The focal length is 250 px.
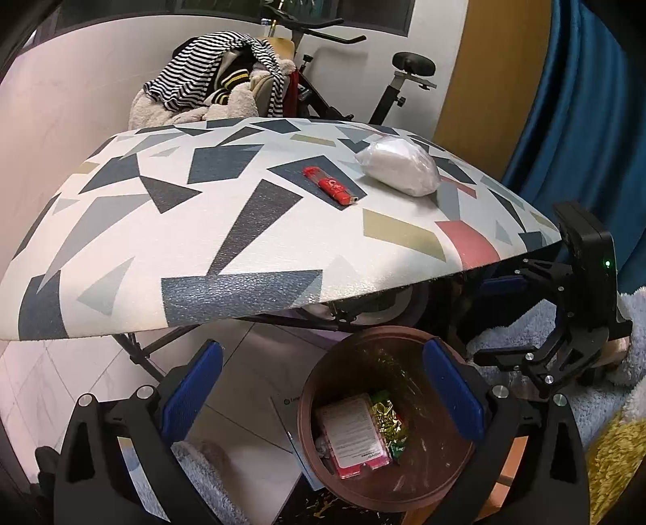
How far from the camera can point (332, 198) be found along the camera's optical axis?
0.264 metres

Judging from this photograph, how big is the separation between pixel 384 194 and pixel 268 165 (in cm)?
15.6

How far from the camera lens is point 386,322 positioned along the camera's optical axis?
1.673ft

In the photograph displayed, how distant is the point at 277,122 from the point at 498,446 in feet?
2.120

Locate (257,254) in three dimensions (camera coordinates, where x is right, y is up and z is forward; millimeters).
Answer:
(-48, 11, 186)

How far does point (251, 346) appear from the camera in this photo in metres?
0.639

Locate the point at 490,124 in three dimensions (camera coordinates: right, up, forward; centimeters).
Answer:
(56.4, 47.9, 58.1)

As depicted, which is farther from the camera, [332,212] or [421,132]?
[421,132]

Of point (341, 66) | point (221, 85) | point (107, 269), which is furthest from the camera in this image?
point (341, 66)

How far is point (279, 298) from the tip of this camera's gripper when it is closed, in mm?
48

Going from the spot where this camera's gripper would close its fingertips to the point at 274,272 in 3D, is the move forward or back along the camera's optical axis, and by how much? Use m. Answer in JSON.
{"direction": "forward", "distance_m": 0.046}

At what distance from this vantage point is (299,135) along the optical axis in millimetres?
444

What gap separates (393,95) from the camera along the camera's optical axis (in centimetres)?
90.3

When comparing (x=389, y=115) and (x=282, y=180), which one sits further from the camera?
(x=389, y=115)

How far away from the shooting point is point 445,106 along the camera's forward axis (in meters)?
0.625

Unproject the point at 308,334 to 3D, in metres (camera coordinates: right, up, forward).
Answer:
(-0.037, -0.189, 0.693)

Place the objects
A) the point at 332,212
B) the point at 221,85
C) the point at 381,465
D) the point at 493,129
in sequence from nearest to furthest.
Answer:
the point at 332,212, the point at 381,465, the point at 493,129, the point at 221,85

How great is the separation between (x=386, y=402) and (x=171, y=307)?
17.45 inches

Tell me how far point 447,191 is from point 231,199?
32.0 centimetres

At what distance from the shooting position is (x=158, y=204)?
0.712ft

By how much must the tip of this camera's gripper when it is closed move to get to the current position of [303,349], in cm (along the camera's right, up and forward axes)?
(-4.9, -18.7, 52.9)

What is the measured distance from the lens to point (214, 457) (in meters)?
0.405

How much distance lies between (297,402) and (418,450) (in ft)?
0.899

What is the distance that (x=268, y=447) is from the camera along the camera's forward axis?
0.452m

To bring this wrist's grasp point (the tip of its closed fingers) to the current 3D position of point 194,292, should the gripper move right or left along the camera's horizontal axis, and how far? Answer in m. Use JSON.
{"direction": "left", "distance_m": 0.086}

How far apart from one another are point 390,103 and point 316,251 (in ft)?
3.594

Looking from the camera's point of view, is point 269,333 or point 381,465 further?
point 269,333
